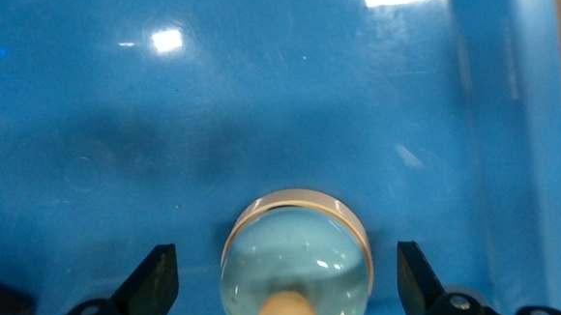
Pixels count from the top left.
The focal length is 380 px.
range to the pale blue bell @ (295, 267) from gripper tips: 0.029 m.
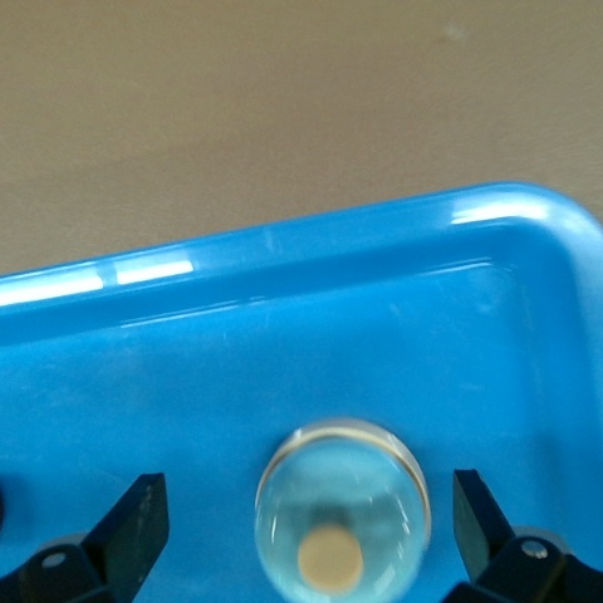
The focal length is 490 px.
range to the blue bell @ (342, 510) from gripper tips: 0.017 m.
